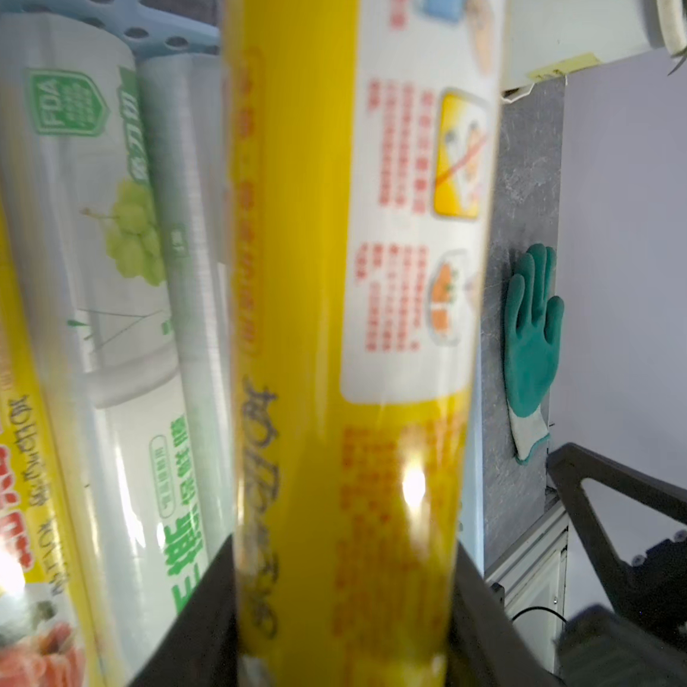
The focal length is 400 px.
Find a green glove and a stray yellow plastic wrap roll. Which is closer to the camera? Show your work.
Green glove: pixel (532, 321), depth: about 43.2 cm
Stray yellow plastic wrap roll: pixel (362, 116), depth: about 5.1 cm
Comparison: 5.1 < 43.2
Closer to the camera: stray yellow plastic wrap roll
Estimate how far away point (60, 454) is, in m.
0.139
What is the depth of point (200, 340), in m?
0.164
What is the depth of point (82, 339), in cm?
13.8
